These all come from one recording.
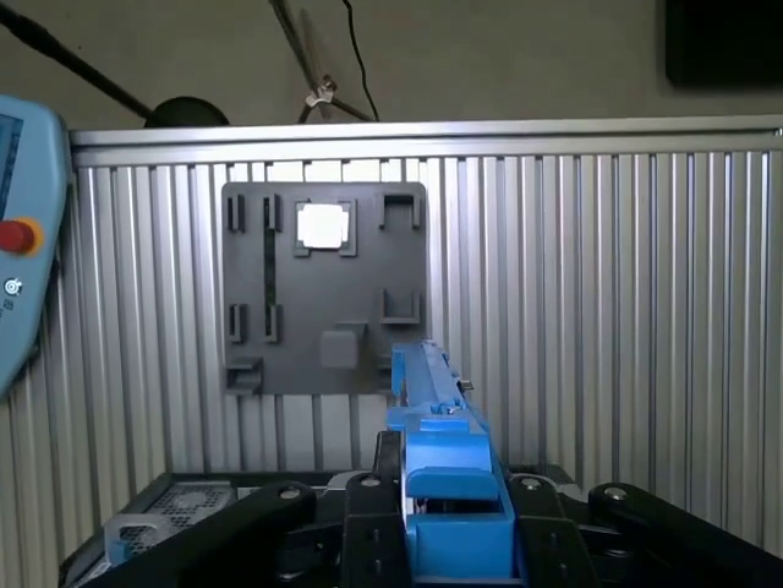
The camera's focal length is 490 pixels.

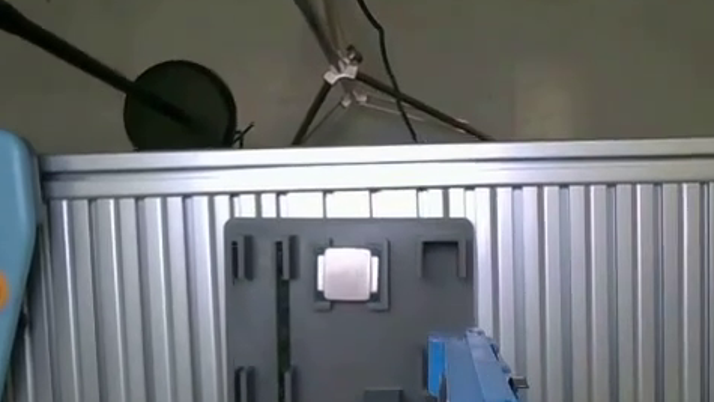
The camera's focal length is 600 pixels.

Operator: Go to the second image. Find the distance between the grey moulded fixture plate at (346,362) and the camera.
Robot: about 19.4 inches
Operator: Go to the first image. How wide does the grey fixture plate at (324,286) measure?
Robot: about 8.2 inches
